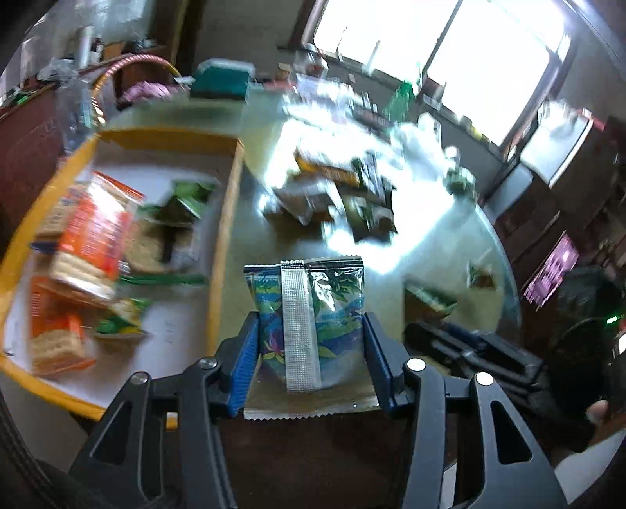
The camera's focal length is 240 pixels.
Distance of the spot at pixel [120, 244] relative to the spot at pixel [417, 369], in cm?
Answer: Around 21.0 cm.
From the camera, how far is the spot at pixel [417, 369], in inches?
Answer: About 2.7 in.
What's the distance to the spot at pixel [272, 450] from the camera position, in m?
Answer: Close to 0.144 m.
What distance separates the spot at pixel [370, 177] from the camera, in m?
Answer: Estimated at 0.312 m.
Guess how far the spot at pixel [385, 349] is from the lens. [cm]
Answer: Estimated at 8.3 cm.
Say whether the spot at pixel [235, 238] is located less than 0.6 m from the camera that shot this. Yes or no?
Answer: yes
